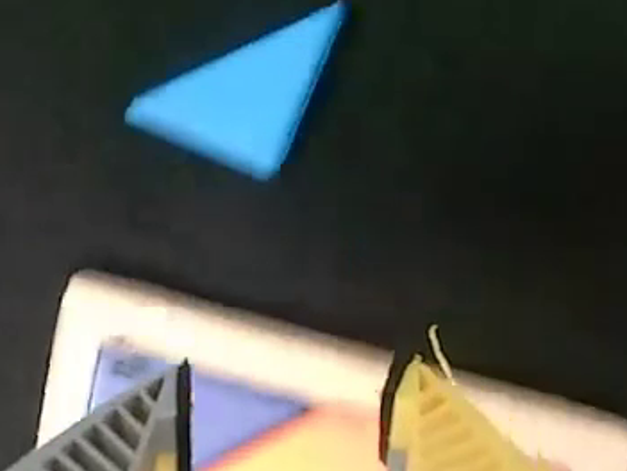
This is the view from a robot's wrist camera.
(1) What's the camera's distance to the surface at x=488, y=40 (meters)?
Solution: About 0.176 m.
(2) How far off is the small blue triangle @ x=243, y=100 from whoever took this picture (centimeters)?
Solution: Looks like 18.1 cm.
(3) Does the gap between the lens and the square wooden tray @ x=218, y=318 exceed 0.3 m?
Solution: nope
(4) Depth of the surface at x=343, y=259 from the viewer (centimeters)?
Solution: About 18.4 cm.
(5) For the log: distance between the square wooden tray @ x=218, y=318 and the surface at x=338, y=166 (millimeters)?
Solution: Best guess: 45 mm.
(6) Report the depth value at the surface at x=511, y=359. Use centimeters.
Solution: Close to 17.8 cm.
